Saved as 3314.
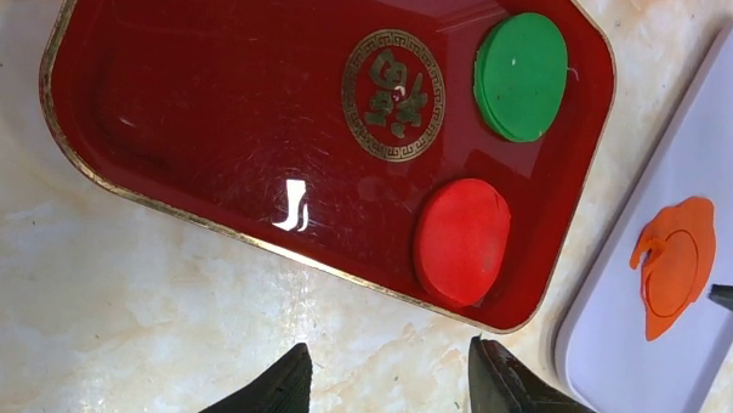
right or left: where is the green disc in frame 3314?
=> Right.
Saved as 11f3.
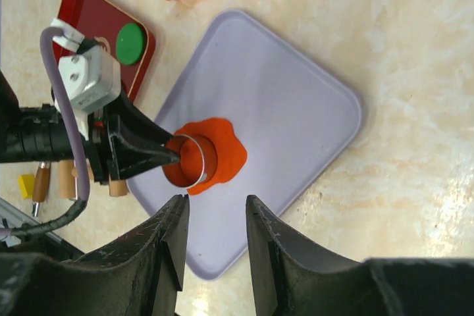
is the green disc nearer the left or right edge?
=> Left.
